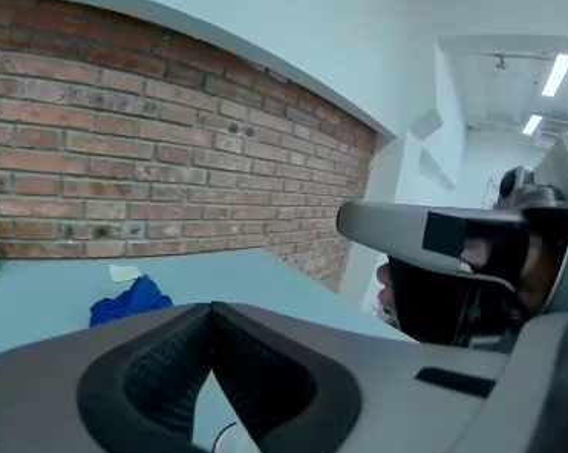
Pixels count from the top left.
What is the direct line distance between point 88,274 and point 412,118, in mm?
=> Close to 1830 millimetres.
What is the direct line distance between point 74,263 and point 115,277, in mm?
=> Close to 139 millimetres.
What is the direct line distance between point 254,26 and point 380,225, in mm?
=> Close to 670 millimetres.
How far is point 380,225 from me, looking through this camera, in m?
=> Its depth is about 0.137 metres.
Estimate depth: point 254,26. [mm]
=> Maybe 507 millimetres.
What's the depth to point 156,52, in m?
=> Around 0.453 metres.
